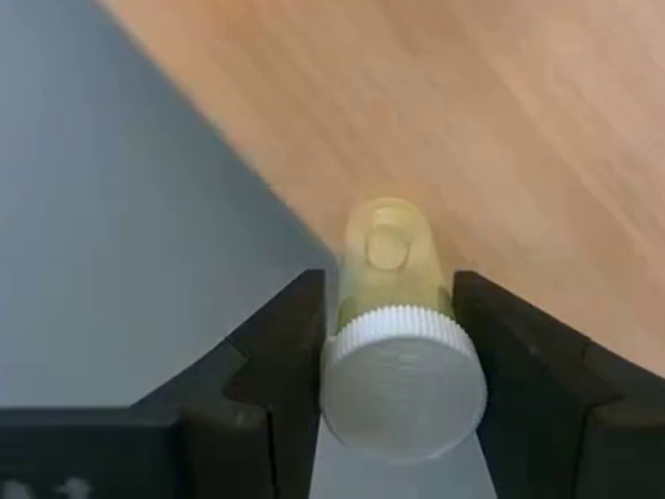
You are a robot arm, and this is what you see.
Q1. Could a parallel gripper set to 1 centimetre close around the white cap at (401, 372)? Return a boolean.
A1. False

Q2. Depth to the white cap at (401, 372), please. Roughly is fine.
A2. 8 centimetres

